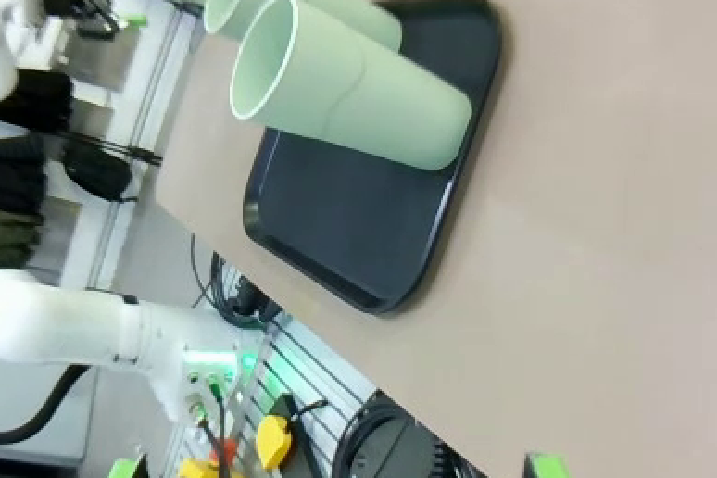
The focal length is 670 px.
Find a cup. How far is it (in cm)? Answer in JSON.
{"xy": [310, 78], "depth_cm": 39.1}
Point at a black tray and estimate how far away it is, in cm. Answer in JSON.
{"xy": [351, 217], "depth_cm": 58.1}
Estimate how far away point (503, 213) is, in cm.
43.0
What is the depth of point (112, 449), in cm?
394.6
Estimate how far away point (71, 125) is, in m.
3.914
